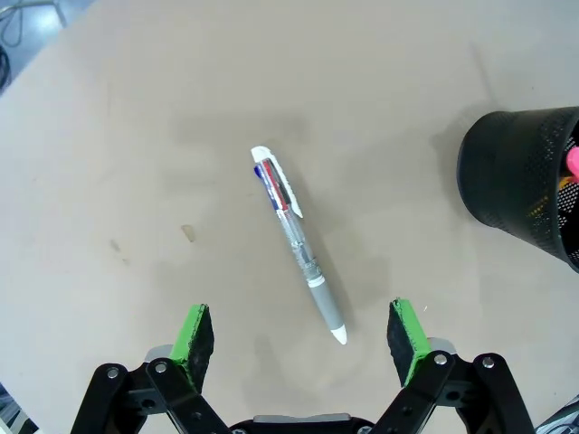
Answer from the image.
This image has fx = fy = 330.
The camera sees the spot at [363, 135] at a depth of 7 inches.
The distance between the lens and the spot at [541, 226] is 4 inches.
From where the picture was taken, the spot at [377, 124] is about 7 inches away.
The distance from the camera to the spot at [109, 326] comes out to 9 inches.
